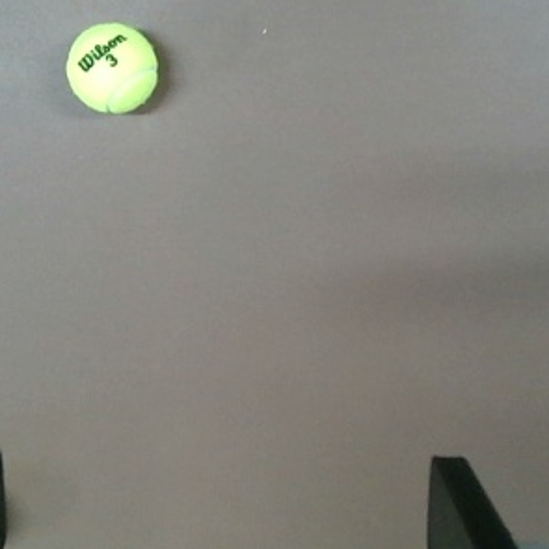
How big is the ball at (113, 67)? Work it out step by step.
Actual size ≈ 6.6 cm
Opposite edges: (67, 67), (157, 67)
Apparent size = 157 - 67 = 90 px
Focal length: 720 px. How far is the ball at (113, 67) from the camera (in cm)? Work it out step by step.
Depth = focal length × actual size / apparent size = 720 × 6.6 / 90 = 52.8 cm
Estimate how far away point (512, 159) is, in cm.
60.2
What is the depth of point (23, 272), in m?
0.62
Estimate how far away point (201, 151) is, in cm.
60.0
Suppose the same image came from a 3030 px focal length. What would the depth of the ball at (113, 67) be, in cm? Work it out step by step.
Depth = focal length × actual size / apparent size = 3030 × 6.6 / 90 = 222.2 cm
